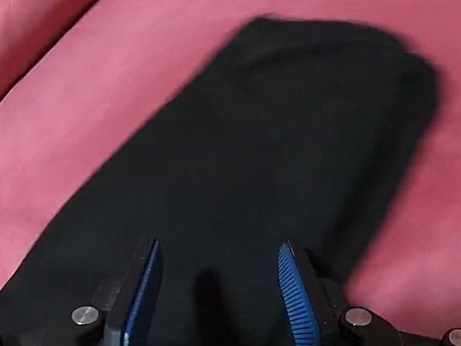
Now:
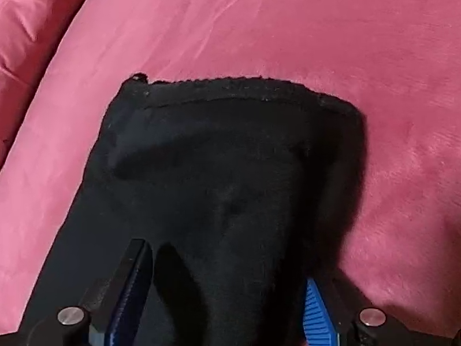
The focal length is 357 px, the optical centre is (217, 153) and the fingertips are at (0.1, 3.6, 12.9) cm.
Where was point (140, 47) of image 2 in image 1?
[242, 1]
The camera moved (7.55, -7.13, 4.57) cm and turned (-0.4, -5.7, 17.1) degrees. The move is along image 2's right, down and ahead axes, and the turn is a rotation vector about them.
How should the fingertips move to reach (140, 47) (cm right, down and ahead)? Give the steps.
In image 1: (242, 1)
Lens distortion: significant, but it mostly cancels in the depth
Corrected for the turn = (242, 1) rotated by (0.4, 5.7, -17.1) degrees = (231, -9)
Disparity in x = 231 - 140 = 91 px
Pixels from centre = 231 - 217 = 14 px
Depth = (focal length * move right - pixels from centre * move ahead) / disparity = (357 * 7.55 - 14 * 4.57) / 91 = (2695.35 - 63.98) / 91 = 2631.37 / 91 = 28.9 cm
Right of the camera ≈ -6.5 cm
Down from the camera ≈ -9.1 cm
From the fingertips = (right, down, depth) - fingertips = (-6.5, -9.1, 28.9) - (0.1, 3.6, 12.9) = (-6.6, -12.7, 16.0) cm
Between the fingers? no
